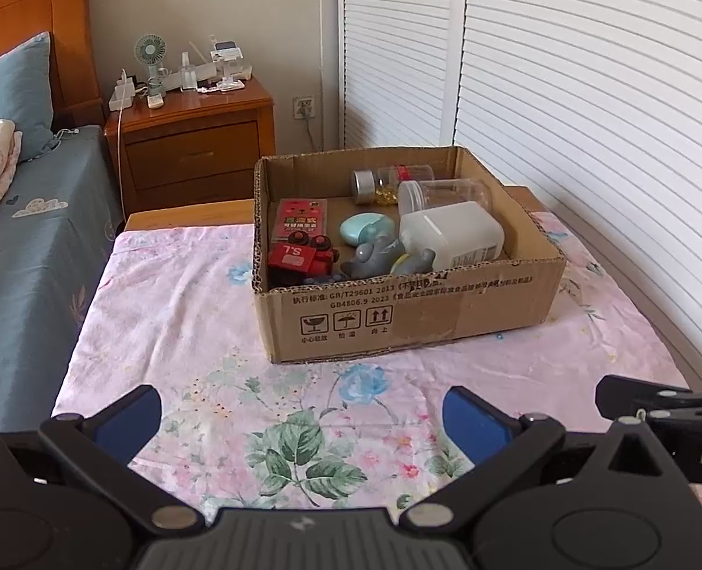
How far off is the red flat pack at (301, 215) from the cardboard box at (415, 311)?
Answer: 197 mm
Is pixel (151, 116) further away from the camera than the red toy truck at (299, 260)?
Answer: yes
Report the depth value at the red flat pack at (301, 215).
Answer: 468 mm
The wooden nightstand at (190, 141) closer than the cardboard box at (415, 311)?
Answer: no
Tell me whether the pink floral cloth at (203, 351) is closer to the camera than the blue sheet at (9, 258).
Answer: yes
